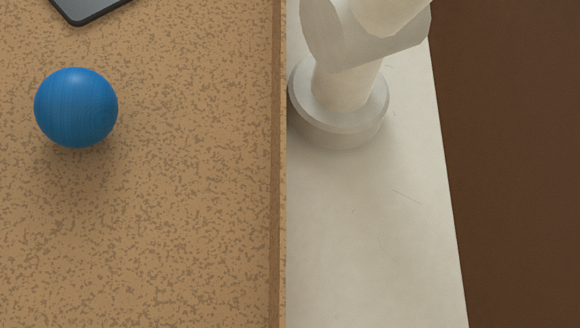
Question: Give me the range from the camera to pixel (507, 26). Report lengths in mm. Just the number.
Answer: 1247

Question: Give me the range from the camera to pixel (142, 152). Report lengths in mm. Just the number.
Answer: 633

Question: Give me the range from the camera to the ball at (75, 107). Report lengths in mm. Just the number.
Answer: 575

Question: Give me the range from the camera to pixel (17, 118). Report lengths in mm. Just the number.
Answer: 633

